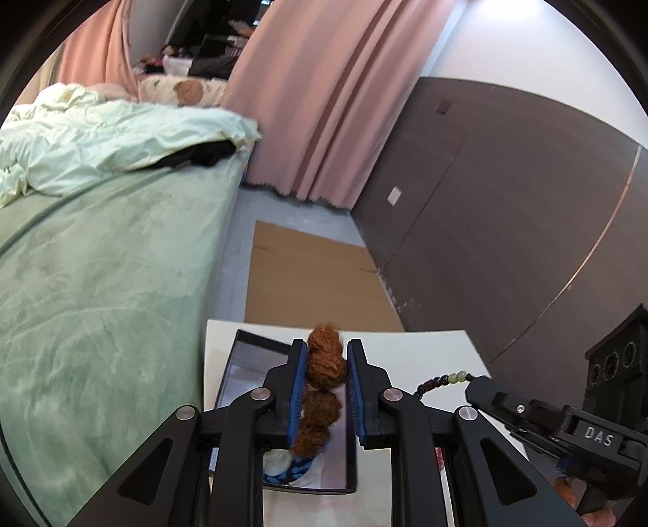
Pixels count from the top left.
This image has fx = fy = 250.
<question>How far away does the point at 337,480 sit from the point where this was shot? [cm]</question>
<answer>13.7 cm</answer>
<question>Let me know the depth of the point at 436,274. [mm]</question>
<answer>953 mm</answer>
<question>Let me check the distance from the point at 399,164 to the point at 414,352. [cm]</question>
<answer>127.2 cm</answer>
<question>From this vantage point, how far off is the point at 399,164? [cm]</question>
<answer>129.4 cm</answer>
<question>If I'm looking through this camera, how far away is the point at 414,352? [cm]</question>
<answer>33.6 cm</answer>
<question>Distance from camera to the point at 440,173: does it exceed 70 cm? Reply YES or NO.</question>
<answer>YES</answer>
